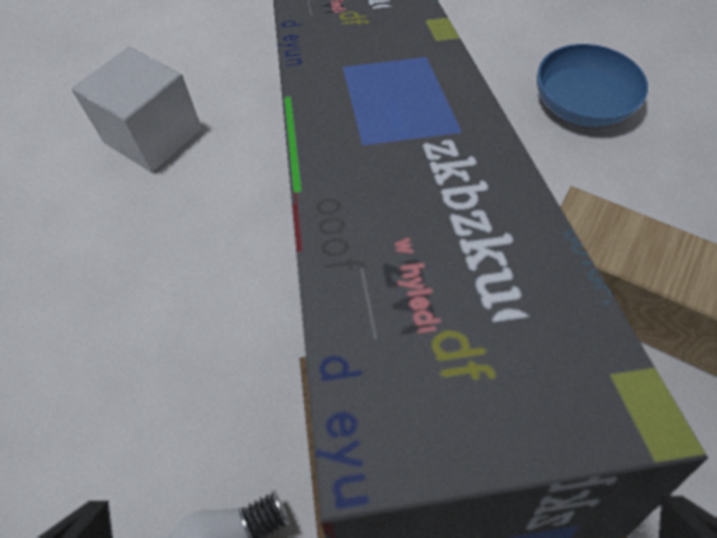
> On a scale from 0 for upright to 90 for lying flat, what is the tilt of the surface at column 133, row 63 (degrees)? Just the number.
90
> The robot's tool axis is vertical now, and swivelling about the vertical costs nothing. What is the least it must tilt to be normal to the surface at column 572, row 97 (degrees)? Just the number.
0
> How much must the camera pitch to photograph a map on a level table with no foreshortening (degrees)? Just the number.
30
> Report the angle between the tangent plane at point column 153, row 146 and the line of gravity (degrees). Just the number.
0
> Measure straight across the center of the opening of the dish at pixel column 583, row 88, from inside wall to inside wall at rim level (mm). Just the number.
49
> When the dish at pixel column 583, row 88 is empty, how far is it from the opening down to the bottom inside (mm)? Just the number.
10
